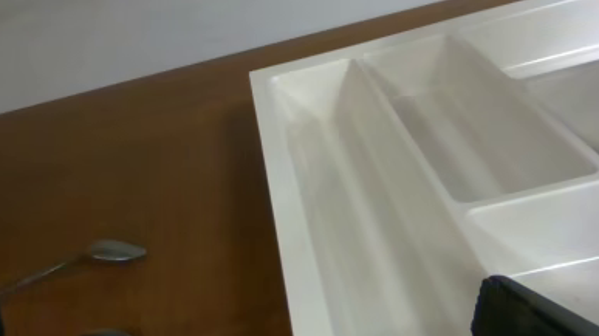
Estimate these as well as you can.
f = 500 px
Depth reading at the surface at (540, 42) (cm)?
44.9 cm

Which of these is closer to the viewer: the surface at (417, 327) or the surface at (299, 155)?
The surface at (417, 327)

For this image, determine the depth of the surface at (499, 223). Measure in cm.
27.5 cm

